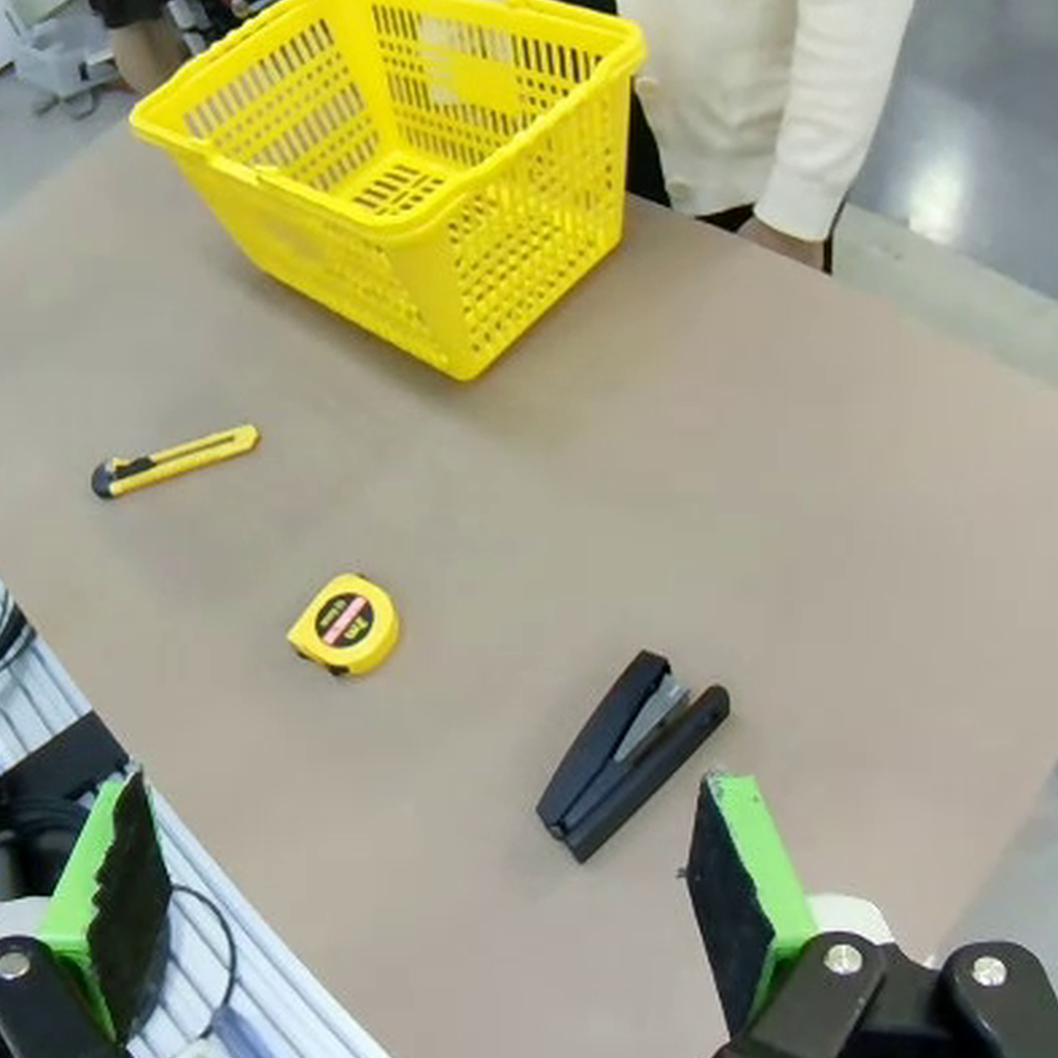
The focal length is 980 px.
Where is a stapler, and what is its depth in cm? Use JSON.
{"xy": [650, 725], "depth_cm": 51.2}
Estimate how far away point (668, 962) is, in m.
0.456
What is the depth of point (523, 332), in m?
0.732
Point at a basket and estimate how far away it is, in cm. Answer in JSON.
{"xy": [405, 141], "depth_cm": 88.9}
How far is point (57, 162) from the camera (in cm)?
313.6
